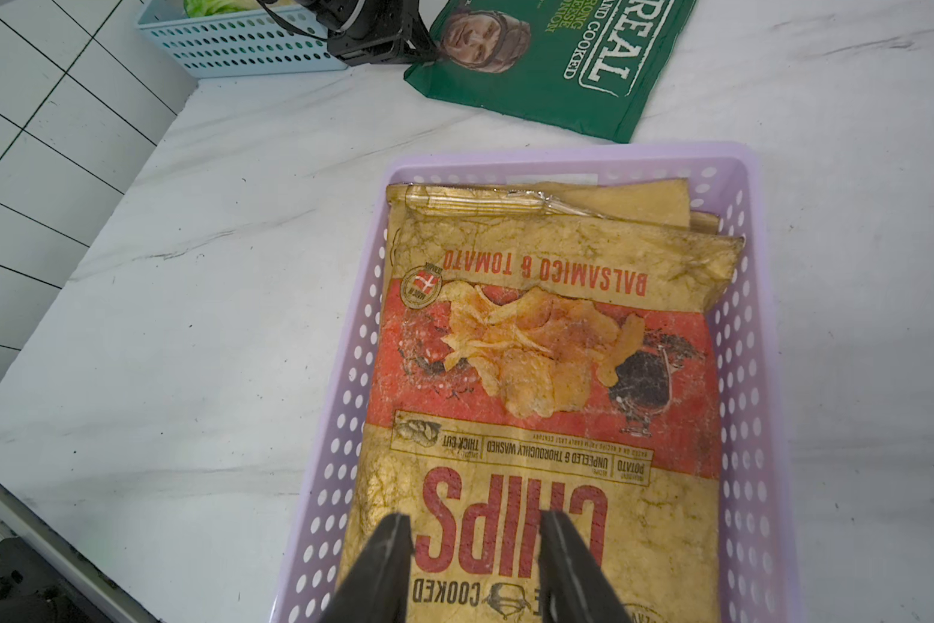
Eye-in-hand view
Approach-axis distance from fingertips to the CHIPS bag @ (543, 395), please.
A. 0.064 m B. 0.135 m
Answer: B.
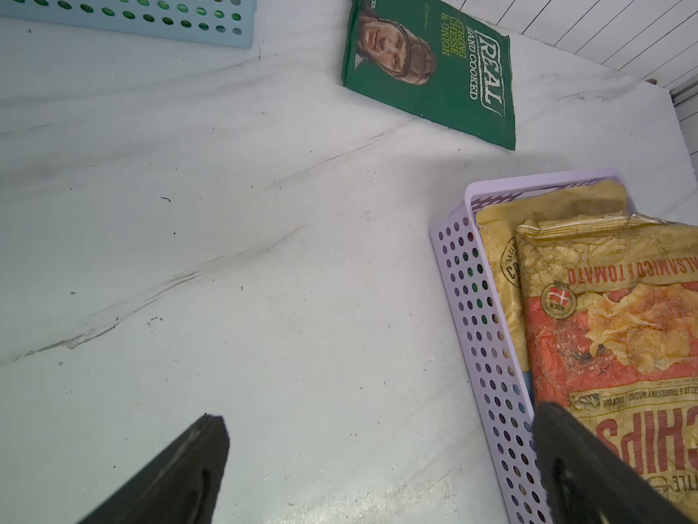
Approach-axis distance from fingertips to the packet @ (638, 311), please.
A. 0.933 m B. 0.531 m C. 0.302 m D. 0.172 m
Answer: D.
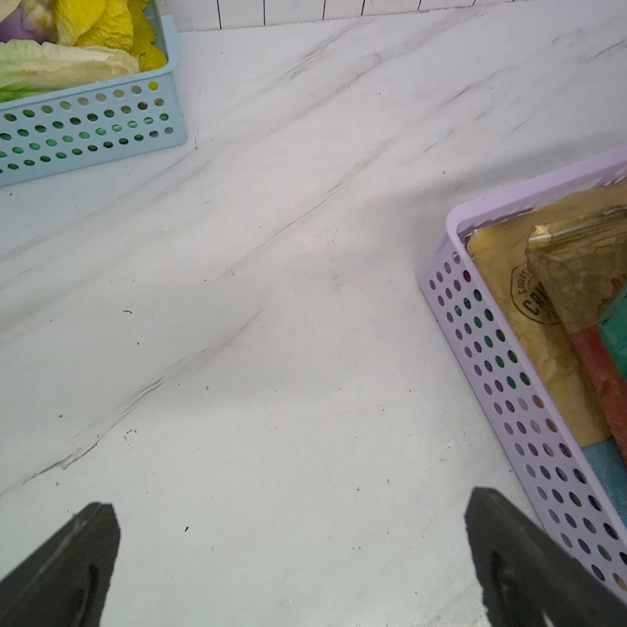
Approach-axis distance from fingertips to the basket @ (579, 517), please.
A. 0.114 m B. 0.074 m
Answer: B.
